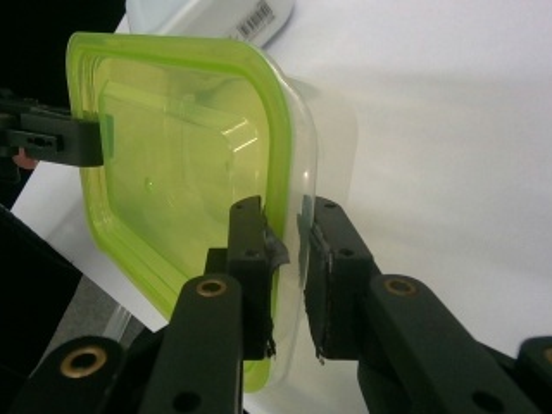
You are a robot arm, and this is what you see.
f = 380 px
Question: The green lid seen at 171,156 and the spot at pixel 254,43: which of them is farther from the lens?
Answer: the spot at pixel 254,43

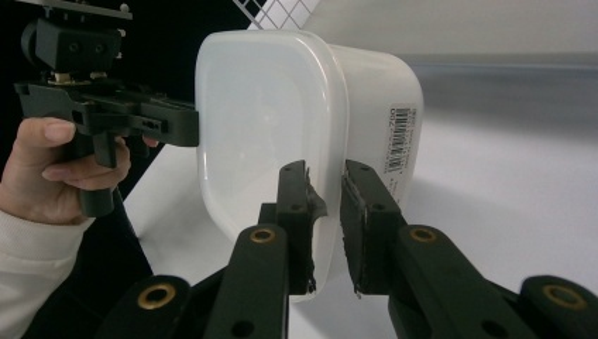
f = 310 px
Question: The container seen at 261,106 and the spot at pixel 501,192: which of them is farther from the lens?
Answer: the spot at pixel 501,192

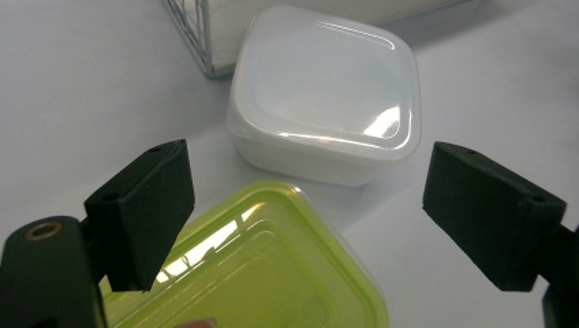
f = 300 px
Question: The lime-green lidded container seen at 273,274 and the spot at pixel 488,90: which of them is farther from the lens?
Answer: the spot at pixel 488,90

